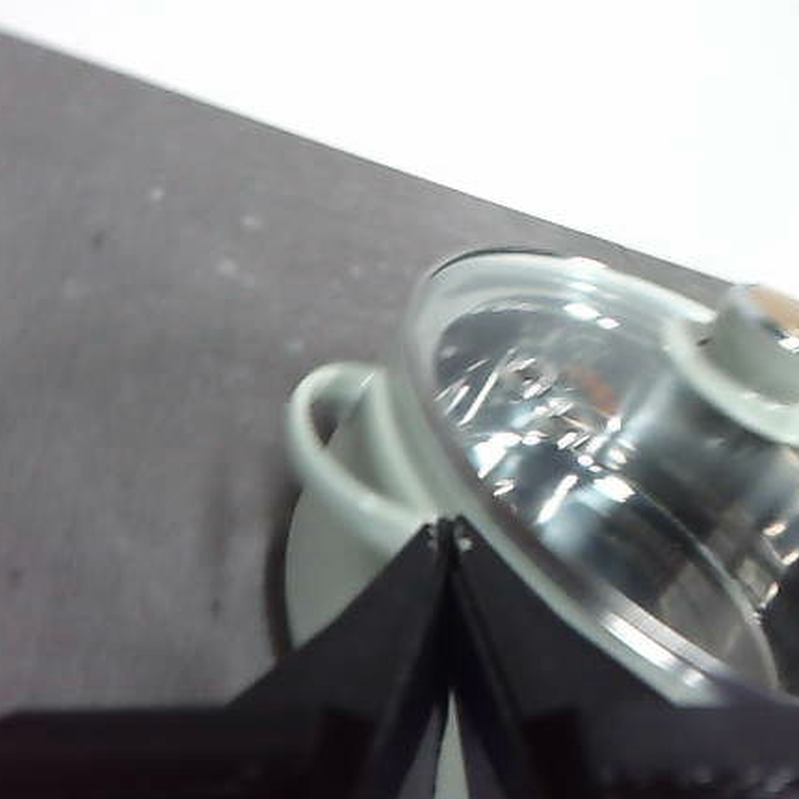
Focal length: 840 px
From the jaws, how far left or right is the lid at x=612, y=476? 81 mm to the right
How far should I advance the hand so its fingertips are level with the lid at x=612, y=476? 257 mm
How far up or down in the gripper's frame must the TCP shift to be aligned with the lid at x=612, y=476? 121 mm down
